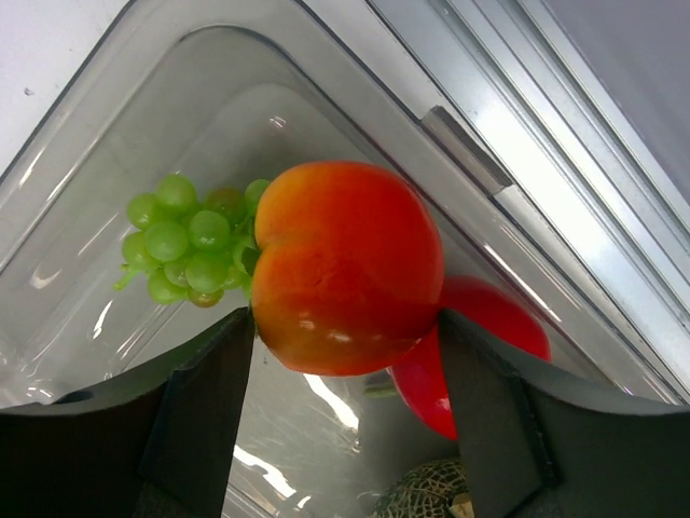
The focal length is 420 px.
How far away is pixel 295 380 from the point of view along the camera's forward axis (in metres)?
0.26

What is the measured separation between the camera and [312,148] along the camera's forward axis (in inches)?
8.82

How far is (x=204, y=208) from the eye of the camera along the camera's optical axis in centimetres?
20.0

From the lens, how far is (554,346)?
0.25 meters

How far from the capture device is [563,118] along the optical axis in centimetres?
21.5

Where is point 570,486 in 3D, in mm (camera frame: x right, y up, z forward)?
(33, -33, 62)

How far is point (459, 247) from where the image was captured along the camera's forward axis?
23.6cm

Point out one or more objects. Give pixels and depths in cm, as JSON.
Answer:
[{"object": "red-orange peach-like fruit", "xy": [345, 264], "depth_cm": 12.1}]

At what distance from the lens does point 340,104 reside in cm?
21.8

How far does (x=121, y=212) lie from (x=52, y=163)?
0.04 metres

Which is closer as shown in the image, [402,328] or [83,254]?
[402,328]

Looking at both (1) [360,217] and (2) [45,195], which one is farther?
(2) [45,195]

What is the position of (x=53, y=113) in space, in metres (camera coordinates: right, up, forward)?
(-0.159, 0.080, 0.224)

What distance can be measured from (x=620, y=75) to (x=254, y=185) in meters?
0.19

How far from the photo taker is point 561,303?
24.2 cm

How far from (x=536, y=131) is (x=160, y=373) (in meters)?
0.21

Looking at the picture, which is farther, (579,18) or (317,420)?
(317,420)

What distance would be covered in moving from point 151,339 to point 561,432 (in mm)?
249
